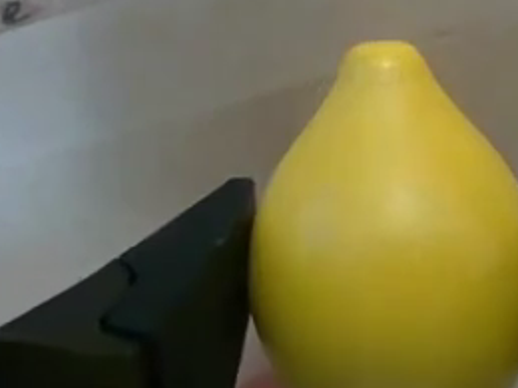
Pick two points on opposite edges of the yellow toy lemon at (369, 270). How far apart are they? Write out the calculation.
True size ≈ 4.2 cm
Edges: (267, 351), (505, 164)
Size in pixels = √((505 - 267)² + (351 - 164)²) = 303 px
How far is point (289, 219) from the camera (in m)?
0.086
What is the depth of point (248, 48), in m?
0.110
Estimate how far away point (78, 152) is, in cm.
11.7
